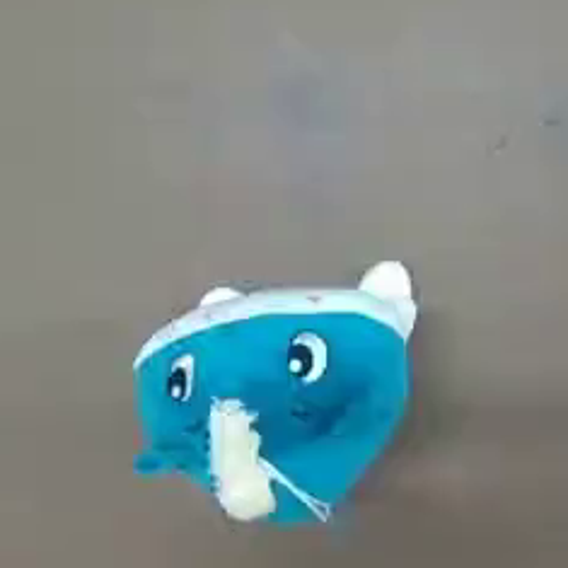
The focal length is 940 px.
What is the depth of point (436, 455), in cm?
60.8
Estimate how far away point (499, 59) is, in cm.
57.6
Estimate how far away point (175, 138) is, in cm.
59.1
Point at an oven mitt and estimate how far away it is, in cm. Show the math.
Location: (274, 392)
Opposite edges: (136, 392), (407, 392)
Size in the image = 407 − 136 = 271 px
True size ≈ 13.4 cm
Depth = focal length × true size / size in the image = 940 × 13.4 / 271 = 46.5 cm
